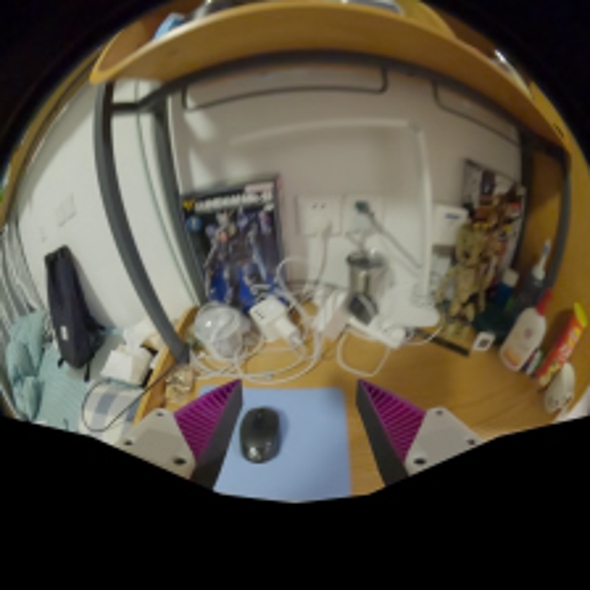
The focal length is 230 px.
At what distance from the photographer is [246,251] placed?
17.10 inches

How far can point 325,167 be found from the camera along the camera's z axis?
1.313 ft

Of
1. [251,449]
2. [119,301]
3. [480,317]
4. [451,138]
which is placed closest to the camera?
[251,449]

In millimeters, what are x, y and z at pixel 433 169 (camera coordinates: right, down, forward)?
(294, -266, 371)

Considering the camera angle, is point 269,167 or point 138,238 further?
point 138,238

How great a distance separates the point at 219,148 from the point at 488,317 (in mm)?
707

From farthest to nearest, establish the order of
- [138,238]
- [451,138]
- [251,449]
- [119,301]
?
1. [119,301]
2. [138,238]
3. [451,138]
4. [251,449]

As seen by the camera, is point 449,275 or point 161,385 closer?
point 161,385

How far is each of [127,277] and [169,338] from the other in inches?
15.10

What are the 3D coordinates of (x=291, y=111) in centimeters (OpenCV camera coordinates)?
(-0.8, -34.4, 33.2)

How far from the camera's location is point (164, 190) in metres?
0.384

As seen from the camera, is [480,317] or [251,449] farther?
[480,317]

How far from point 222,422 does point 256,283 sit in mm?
387

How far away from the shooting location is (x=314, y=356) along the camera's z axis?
401mm

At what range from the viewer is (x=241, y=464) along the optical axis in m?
0.274

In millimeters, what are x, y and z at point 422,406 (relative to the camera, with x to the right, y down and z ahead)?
(220, 195, 318)

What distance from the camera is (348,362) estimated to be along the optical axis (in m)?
0.419

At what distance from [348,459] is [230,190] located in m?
0.476

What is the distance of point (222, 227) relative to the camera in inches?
15.90

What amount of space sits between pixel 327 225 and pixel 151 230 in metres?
0.431

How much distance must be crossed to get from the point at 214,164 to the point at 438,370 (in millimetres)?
609

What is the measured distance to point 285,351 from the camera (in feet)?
1.486

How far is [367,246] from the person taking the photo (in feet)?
1.628
